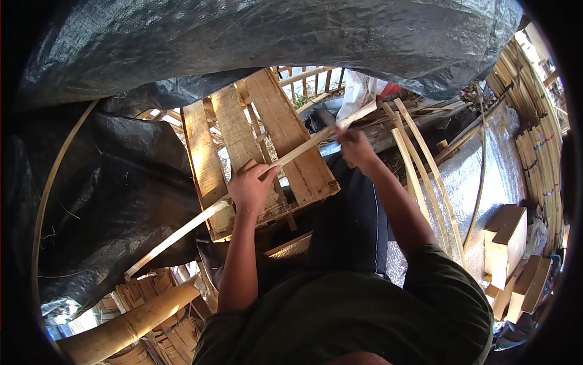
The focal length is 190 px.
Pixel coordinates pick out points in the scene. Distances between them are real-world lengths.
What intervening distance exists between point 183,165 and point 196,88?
1.357 feet

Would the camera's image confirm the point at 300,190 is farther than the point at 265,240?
No

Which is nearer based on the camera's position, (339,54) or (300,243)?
(339,54)

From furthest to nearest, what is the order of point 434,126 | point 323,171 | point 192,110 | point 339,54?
point 434,126 → point 192,110 → point 323,171 → point 339,54

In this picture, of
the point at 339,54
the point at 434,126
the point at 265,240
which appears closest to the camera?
the point at 339,54

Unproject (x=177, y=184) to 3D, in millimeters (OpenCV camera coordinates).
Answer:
(-529, 34, 765)

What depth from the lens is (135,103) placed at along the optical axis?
51.4 centimetres

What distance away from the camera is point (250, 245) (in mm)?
385

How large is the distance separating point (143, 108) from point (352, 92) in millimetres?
1000

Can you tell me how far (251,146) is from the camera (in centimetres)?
47.9

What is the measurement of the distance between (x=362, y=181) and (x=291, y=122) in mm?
256

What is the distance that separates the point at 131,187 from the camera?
52.3 centimetres

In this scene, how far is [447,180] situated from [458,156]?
14.5cm

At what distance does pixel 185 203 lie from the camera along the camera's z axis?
74.1 cm

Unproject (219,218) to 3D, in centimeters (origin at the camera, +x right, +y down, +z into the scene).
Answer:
(-17.8, 10.4, 44.1)

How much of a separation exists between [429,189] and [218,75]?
31.98 inches

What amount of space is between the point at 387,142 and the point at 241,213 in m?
0.966

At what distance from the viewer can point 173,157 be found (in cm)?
73.0

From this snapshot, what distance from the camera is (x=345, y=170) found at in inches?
21.74

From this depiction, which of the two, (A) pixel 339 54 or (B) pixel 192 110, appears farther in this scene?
(B) pixel 192 110

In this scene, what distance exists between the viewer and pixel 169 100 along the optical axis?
0.505m

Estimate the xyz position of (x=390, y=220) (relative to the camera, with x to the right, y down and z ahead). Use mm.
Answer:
(231, 97, 376)

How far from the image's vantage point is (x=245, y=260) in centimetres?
36.4
